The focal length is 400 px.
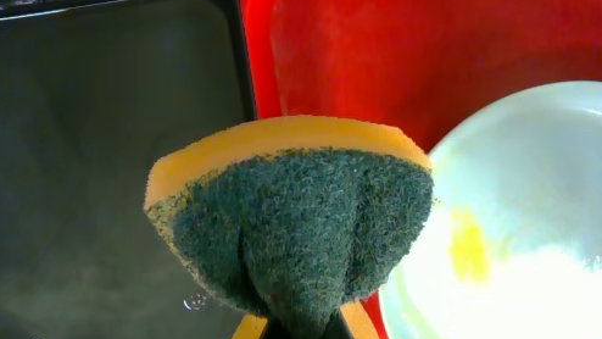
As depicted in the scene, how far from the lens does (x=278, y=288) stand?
7.6 centimetres

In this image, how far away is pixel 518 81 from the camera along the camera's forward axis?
202 mm

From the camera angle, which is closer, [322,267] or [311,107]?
[322,267]

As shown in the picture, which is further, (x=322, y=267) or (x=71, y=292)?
(x=71, y=292)

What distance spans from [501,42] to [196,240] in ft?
0.625

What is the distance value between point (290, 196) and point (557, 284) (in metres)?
0.216

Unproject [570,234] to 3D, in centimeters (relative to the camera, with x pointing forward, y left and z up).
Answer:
(21.3, -15.0, -3.6)

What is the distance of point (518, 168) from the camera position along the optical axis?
206 millimetres

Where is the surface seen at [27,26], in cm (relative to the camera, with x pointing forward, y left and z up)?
(18.9, 12.8, 6.7)

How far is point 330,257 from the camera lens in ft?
0.250

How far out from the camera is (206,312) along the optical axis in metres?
0.214

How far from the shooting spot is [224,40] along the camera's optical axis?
0.631 ft

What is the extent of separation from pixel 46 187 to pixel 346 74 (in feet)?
0.528

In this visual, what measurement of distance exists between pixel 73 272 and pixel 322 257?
18.5cm

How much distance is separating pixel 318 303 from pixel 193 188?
3.3 centimetres

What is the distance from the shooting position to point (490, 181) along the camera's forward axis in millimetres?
206

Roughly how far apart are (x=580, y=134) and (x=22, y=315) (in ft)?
1.023

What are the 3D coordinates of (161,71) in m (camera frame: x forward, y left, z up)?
(0.194, 0.067, 0.047)

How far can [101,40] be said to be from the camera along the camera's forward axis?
0.191 m

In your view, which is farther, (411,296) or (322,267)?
(411,296)

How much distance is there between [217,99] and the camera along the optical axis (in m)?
0.197
